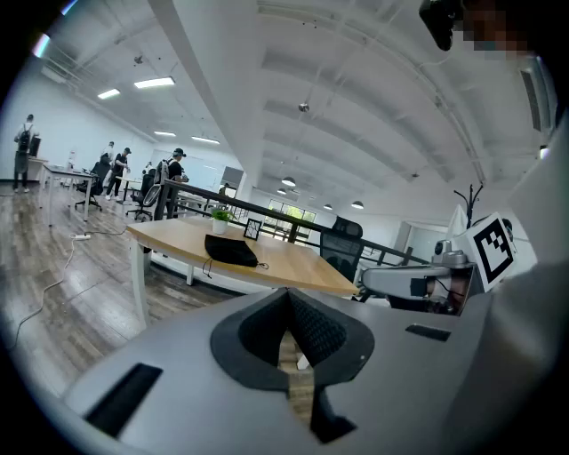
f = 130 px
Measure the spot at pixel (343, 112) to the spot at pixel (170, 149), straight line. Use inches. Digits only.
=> 253.6
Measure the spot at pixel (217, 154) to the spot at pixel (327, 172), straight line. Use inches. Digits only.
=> 176.8
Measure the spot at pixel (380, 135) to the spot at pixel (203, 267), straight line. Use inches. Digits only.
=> 161.5
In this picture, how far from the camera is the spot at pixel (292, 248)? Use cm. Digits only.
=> 113.2
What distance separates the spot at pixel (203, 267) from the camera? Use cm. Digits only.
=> 47.9
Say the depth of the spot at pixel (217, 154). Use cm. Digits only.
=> 470.6
